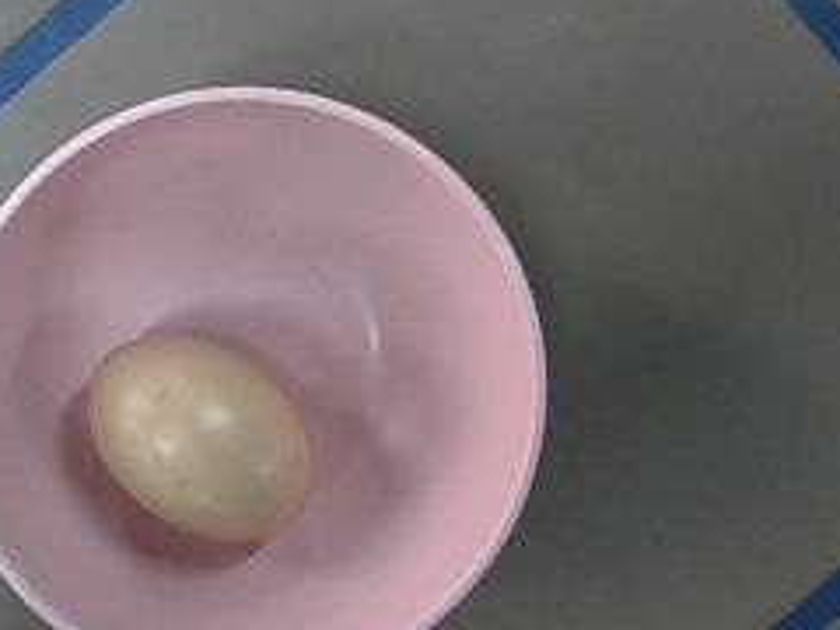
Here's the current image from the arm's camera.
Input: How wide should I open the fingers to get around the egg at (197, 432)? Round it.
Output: 5 cm.
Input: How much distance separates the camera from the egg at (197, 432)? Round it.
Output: 36 cm.
